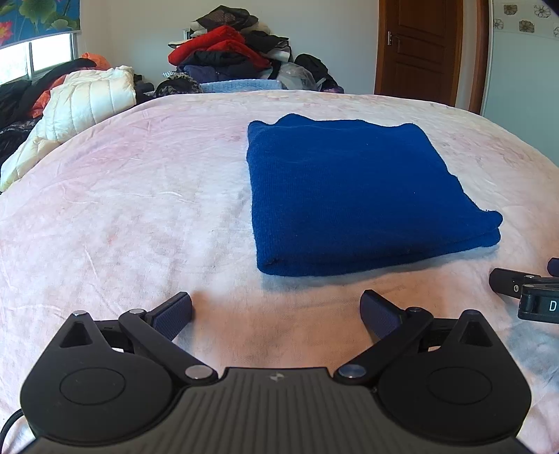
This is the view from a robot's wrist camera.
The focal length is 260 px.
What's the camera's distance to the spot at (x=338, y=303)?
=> It's roughly 14.6 cm from the lens.
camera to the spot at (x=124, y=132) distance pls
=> Roughly 40.8 cm.
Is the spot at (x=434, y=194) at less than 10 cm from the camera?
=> nope
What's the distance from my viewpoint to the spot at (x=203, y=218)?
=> Its depth is about 20.7 cm.
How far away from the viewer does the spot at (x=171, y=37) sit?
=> That's 174.9 cm.
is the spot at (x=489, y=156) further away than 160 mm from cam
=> yep
